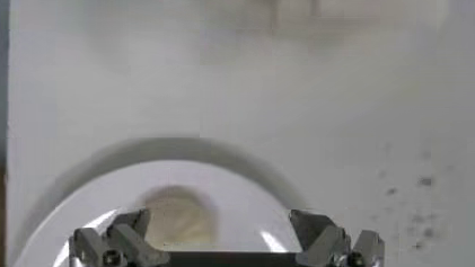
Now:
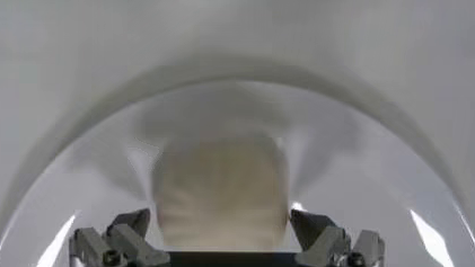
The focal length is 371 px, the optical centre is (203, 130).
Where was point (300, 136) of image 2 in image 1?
[230, 199]
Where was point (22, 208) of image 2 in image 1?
[47, 221]
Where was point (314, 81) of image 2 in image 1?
[245, 164]
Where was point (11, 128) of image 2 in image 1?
[44, 166]
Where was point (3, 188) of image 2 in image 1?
[31, 205]
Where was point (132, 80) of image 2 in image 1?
[129, 146]
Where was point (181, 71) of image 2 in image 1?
[162, 145]
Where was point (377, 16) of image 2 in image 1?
[289, 129]
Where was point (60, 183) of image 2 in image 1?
[74, 208]
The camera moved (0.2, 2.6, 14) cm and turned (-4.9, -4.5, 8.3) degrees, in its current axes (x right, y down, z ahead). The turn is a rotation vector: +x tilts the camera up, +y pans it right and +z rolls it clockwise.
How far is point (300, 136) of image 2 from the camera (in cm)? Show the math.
In image 1: (230, 199)
Lens distortion: small
Without the rotation = (230, 199) rotated by (4.9, 4.5, -8.3) degrees = (266, 161)
Parallax in x = 266 - 300 = -34 px
Pixels from centre = 266 - 203 = 63 px
Depth = (focal length * move right - pixels from centre * move ahead) / parallax = (371 * 0.2 - 63 * 14) / (-34) = (74.2 - 882) / (-34) = -807.8 / (-34) = 23.8 cm
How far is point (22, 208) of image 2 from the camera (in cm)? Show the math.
In image 1: (47, 221)
Lens distortion: small
Without the rotation = (47, 221) rotated by (4.9, 4.5, -8.3) degrees = (94, 204)
Parallax in x = 94 - 22 = 72 px
Pixels from centre = 94 - 203 = -109 px
Depth = (focal length * move right - pixels from centre * move ahead) / parallax = (371 * 0.2 - (-109) * 14) / 72 = (74.2 - (-1526)) / 72 = 1600.2 / 72 = 22.2 cm
